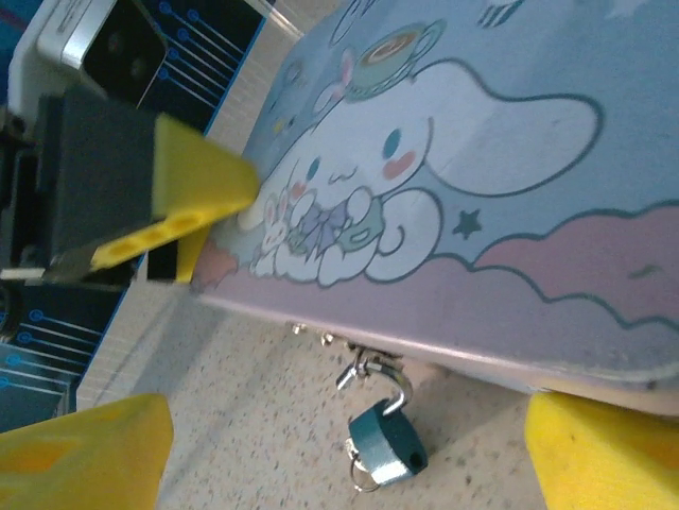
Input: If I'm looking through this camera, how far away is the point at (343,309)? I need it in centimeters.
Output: 8.7 cm.
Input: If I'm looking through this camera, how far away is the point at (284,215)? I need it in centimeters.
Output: 12.7 cm.
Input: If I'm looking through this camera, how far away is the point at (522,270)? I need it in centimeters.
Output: 6.3 cm.
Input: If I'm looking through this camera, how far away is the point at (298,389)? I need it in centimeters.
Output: 21.2 cm.
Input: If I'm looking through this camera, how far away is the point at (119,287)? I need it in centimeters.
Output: 19.4 cm.
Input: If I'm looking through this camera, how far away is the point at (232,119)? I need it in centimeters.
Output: 56.4 cm.
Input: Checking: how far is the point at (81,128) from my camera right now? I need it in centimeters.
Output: 13.5 cm.
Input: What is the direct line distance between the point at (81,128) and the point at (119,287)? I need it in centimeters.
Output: 8.4 cm.
